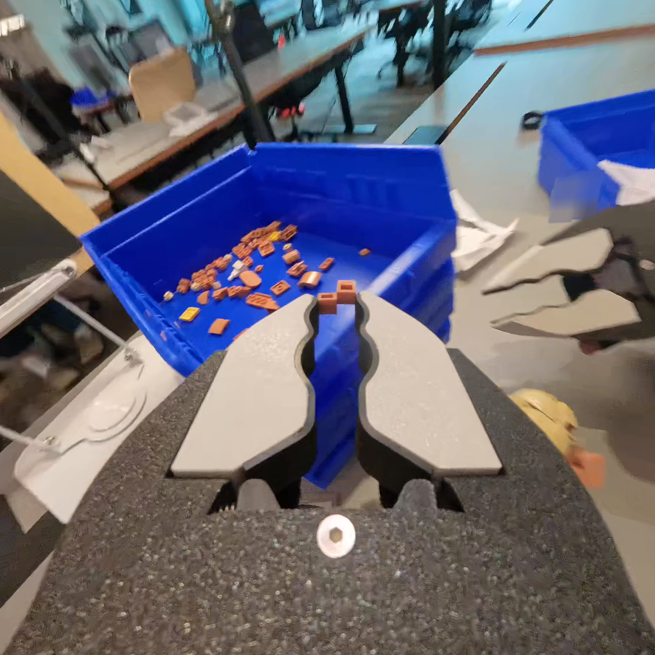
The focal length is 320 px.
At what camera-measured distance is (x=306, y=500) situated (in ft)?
1.007

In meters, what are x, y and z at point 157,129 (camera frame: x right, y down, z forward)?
(-0.892, -1.053, 1.688)

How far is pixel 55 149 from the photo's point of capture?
1696 millimetres

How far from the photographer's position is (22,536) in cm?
35.8

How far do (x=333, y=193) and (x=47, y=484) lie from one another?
0.463 metres

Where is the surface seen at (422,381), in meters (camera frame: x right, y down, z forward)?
(0.025, 0.014, 0.083)

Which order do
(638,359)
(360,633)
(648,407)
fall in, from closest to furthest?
(360,633)
(648,407)
(638,359)

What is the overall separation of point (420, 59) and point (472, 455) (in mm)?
5306

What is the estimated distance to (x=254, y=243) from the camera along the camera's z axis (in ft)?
1.344

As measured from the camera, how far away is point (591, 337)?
22.2cm

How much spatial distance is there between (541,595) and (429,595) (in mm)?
15

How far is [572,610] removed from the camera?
0.042 meters

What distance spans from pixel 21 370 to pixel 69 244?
2.143 metres

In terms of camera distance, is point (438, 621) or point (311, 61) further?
point (311, 61)

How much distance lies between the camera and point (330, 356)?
0.192 m

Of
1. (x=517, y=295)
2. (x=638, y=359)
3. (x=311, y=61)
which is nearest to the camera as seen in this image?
(x=638, y=359)

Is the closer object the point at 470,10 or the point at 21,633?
the point at 21,633

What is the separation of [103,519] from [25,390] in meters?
2.363

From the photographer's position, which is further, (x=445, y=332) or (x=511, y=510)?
(x=445, y=332)

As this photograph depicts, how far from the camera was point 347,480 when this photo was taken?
1.015 feet

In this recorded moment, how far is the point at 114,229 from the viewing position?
1.113 ft

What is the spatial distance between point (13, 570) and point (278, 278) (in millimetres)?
398

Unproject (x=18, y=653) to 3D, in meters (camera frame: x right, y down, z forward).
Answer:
(-0.041, 0.043, 0.045)
